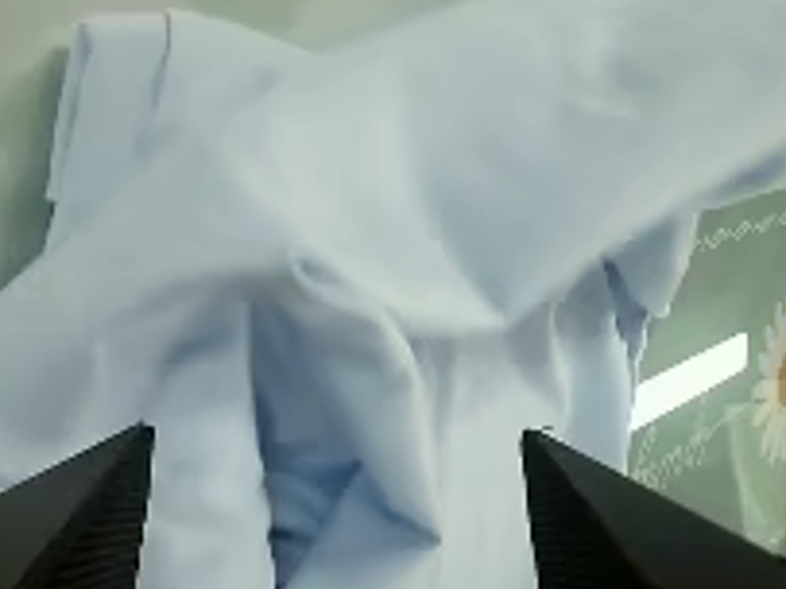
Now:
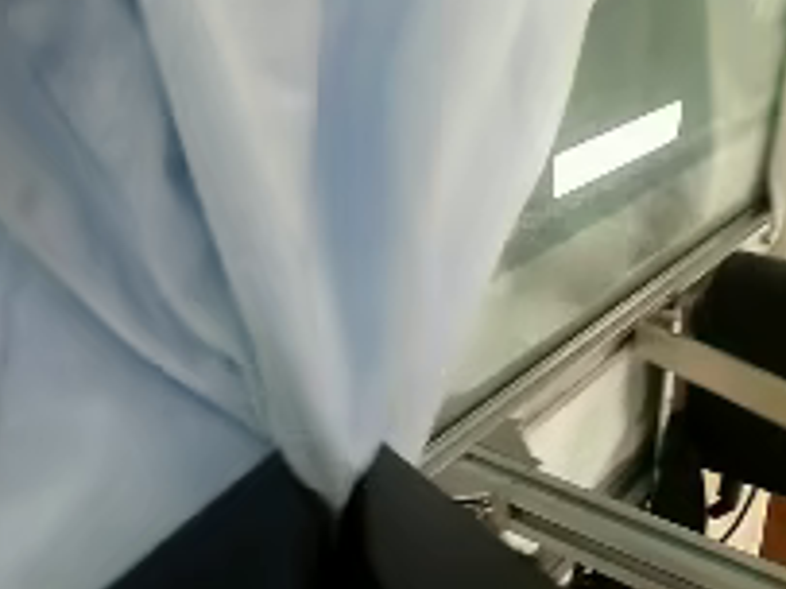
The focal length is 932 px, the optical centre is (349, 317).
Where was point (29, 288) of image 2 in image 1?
out of view
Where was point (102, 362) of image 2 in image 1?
out of view
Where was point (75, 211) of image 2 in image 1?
out of view
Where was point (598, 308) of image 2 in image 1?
out of view
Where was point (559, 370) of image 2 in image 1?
out of view
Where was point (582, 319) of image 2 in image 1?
out of view
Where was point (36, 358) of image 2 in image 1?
out of view
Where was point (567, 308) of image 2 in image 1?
out of view
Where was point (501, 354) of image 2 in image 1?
out of view
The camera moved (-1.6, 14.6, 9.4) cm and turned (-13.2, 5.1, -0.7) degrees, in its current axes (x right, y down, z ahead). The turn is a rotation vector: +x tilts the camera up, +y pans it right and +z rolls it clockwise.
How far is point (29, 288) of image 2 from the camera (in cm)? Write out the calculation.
Match in image 1: out of view, so can't triangulate
Depth by eye ~ 22.9 cm
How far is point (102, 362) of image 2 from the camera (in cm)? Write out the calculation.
Match in image 1: out of view, so can't triangulate
Depth by eye ~ 24.5 cm
